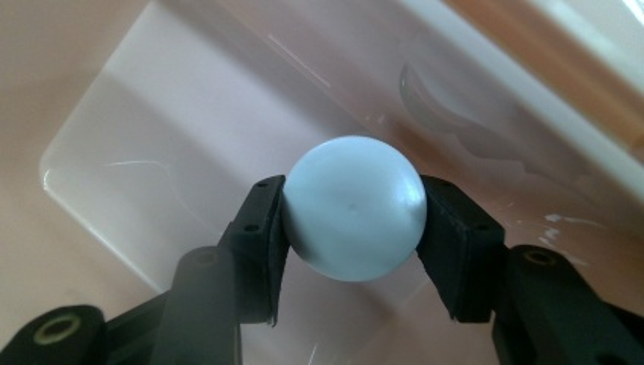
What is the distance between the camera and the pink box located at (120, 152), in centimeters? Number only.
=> 18.1
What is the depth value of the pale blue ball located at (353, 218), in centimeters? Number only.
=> 8.8
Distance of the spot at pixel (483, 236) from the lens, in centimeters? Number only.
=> 7.3
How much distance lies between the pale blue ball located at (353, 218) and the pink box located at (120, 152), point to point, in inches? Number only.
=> 6.0
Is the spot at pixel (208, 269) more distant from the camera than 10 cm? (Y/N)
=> N
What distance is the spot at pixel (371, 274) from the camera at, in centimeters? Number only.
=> 8.9
